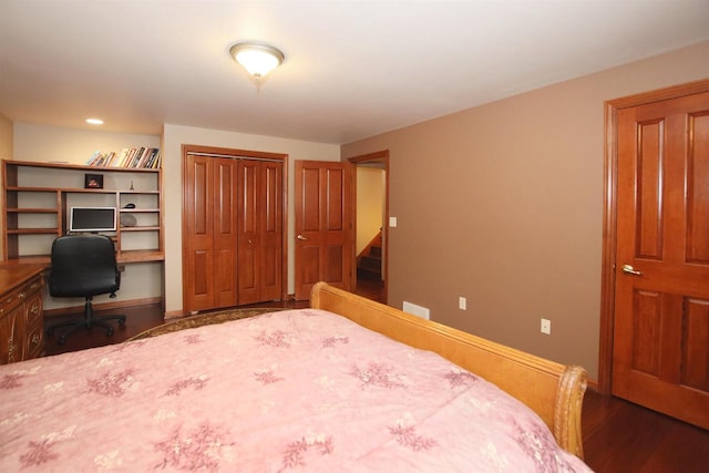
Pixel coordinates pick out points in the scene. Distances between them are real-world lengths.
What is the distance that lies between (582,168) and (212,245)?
385 cm

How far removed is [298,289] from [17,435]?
3.90 m

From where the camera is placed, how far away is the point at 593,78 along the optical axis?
239cm

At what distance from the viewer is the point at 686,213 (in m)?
2.04

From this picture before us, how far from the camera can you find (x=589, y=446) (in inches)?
73.4

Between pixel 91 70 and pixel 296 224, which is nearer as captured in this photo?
pixel 91 70

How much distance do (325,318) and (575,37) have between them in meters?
2.11

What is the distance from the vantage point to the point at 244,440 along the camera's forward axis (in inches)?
33.7

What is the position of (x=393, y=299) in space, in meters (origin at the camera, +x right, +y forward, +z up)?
(0.48, 4.18, -0.77)

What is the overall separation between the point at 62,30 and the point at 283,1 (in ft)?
4.36

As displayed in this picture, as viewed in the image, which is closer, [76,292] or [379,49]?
[379,49]

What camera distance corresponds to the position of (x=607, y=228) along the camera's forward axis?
233cm

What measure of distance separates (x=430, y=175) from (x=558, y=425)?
2.87m

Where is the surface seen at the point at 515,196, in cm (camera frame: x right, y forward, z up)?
(135, 287, 33)

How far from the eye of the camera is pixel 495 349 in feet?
4.14

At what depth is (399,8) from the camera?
170 cm

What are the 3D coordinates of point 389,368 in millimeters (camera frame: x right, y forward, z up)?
(125, 1230, -473)

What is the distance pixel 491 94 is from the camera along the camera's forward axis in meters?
2.88

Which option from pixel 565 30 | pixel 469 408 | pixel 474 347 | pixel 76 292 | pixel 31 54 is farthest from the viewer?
pixel 76 292

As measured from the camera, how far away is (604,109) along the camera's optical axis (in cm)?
234

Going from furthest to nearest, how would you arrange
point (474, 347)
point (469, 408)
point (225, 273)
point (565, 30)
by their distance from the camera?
point (225, 273) > point (565, 30) > point (474, 347) > point (469, 408)

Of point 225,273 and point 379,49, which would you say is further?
point 225,273

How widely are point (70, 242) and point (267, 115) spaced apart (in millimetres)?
2249
